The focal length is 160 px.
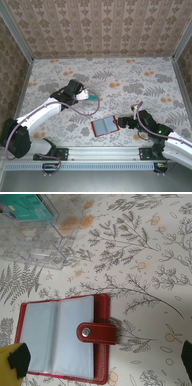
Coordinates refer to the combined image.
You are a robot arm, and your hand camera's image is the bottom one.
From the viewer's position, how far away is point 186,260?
0.17 meters

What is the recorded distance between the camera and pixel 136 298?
18.2cm

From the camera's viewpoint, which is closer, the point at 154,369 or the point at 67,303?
the point at 154,369

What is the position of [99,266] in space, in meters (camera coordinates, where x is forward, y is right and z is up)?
(0.224, 0.005, 0.034)

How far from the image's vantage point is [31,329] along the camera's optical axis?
0.774 feet

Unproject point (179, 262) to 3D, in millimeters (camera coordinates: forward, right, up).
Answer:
(171, 94, 31)

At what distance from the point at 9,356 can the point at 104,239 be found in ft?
0.66

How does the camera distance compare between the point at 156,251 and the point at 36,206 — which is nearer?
the point at 156,251

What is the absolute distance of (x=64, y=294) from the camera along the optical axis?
24.0 centimetres

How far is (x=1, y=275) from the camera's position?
347 millimetres

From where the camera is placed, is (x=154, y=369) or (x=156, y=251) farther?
(x=156, y=251)

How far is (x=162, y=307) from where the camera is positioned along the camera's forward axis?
16.5 centimetres

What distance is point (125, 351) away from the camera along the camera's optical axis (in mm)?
169

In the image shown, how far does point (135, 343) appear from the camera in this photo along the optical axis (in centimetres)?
16.7

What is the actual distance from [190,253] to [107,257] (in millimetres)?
106

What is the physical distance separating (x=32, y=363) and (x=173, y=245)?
237 mm

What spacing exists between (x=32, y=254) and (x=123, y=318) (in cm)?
23.0
